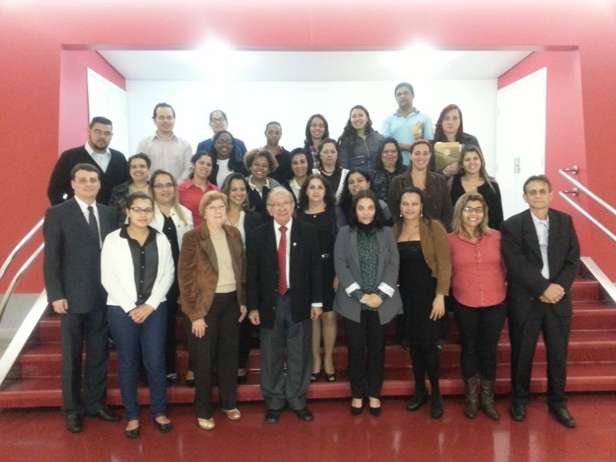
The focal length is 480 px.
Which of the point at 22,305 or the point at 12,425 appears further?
the point at 22,305

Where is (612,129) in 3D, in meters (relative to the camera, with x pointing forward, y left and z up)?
(4.60, -2.95, 0.98)

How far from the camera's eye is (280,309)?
3182mm

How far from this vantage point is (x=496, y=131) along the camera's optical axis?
751 centimetres

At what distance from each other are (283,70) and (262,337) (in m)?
4.81

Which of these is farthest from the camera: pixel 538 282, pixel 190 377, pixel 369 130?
pixel 369 130

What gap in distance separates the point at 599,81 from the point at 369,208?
10.3ft

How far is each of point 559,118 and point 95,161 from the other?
15.4 feet

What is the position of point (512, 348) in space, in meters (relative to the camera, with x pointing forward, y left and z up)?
(3.21, -1.38, -0.80)

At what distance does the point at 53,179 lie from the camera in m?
3.80

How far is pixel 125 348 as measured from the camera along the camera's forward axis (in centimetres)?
299

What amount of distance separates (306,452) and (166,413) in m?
1.06

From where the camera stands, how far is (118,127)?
22.8 feet

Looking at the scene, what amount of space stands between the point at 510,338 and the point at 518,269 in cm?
50

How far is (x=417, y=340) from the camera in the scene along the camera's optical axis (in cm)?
315

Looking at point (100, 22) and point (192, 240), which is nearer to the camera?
point (192, 240)

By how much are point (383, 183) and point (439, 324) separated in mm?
1209

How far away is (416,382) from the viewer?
3.33m

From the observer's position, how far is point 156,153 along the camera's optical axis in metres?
4.37

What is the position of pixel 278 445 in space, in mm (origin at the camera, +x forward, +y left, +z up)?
(2938, 184, -1328)

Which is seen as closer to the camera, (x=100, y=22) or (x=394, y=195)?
(x=394, y=195)

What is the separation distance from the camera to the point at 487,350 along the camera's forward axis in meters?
3.14

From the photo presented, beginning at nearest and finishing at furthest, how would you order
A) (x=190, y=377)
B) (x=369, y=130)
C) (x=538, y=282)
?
(x=538, y=282)
(x=190, y=377)
(x=369, y=130)
